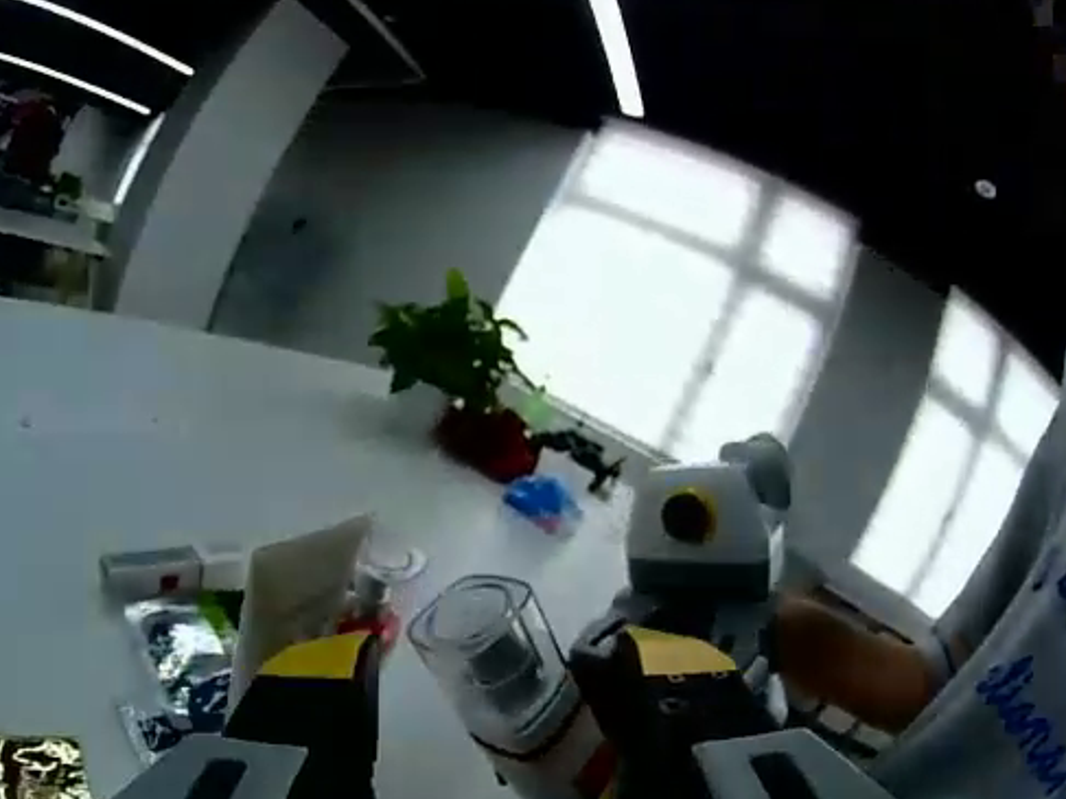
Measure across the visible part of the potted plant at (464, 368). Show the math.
Actual size ≈ 42.1 cm
Opposite edges: (404, 305), (526, 433)
Size in the image = √((526 − 404)² + (433 − 305)²) = 177 px
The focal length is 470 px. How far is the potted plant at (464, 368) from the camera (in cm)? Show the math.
Distance = focal length × actual size / size in the image = 470 × 42.1 / 177 = 111.8 cm
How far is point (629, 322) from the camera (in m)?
2.185
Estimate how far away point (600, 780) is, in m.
0.110
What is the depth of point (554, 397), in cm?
233.1
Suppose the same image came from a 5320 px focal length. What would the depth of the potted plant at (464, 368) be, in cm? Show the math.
Distance = focal length × actual size / size in the image = 5320 × 42.1 / 177 = 1265.4 cm
